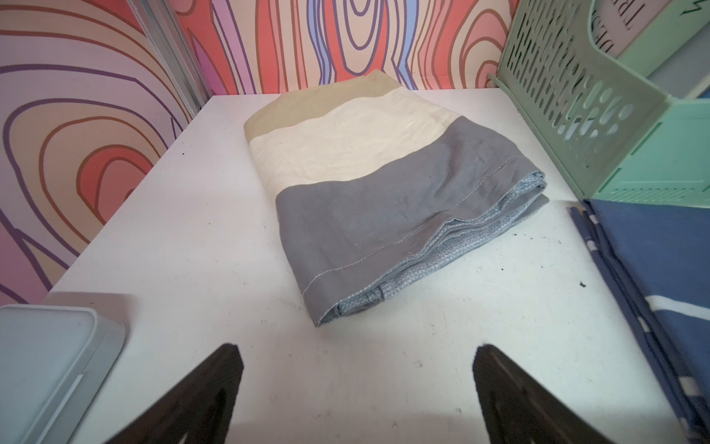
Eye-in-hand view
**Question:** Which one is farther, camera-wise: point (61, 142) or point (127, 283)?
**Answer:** point (61, 142)

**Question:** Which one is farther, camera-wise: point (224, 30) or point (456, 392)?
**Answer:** point (224, 30)

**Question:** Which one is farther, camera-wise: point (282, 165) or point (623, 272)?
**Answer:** point (282, 165)

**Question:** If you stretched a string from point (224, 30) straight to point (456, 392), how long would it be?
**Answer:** 18.9 in

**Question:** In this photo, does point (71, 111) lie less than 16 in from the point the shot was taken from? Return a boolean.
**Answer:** true

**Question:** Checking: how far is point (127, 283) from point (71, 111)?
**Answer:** 7.7 in

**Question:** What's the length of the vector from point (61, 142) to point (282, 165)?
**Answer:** 8.7 in

